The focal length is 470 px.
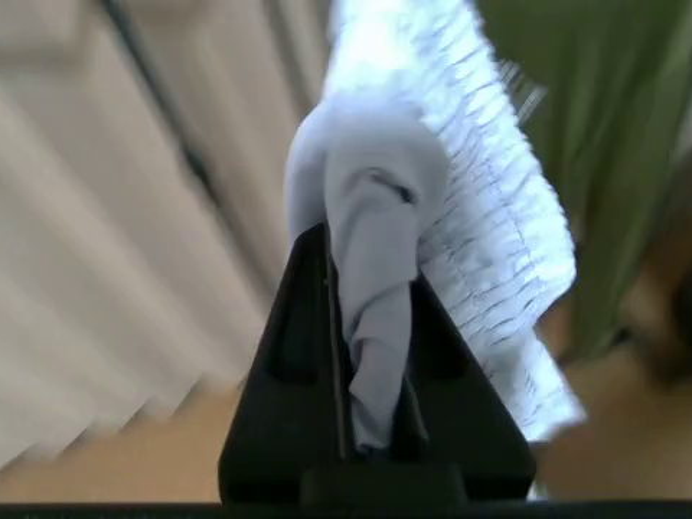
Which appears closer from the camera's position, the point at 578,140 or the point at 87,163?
the point at 578,140

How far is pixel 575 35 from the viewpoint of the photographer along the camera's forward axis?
515 mm

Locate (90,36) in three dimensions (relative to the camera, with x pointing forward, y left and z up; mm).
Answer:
(639, 364, 317)

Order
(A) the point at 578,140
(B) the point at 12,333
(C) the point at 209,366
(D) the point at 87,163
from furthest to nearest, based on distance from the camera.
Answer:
1. (C) the point at 209,366
2. (B) the point at 12,333
3. (D) the point at 87,163
4. (A) the point at 578,140

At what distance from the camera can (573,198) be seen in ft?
2.175

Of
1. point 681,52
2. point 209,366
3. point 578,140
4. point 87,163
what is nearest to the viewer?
point 681,52

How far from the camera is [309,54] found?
2.261 ft

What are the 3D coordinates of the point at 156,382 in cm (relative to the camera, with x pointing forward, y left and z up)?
(119.8, 49.9, -32.3)

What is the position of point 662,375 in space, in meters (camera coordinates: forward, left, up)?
(1.061, -0.681, -0.252)

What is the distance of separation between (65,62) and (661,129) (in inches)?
30.52

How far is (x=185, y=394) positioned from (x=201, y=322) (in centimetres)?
34.6

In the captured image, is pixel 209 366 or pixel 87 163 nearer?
pixel 87 163

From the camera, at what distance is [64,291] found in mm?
909

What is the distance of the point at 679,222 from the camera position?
125.6 cm

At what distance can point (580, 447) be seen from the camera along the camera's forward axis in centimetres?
100.3

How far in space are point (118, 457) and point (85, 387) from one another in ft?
0.902

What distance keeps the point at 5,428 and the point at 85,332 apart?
515 millimetres

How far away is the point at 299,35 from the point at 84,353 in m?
0.835

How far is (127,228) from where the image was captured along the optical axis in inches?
32.91

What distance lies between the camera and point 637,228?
25.76 inches

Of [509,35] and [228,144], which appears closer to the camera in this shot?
[509,35]

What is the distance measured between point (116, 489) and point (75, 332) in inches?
21.44

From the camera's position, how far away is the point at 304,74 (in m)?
0.716
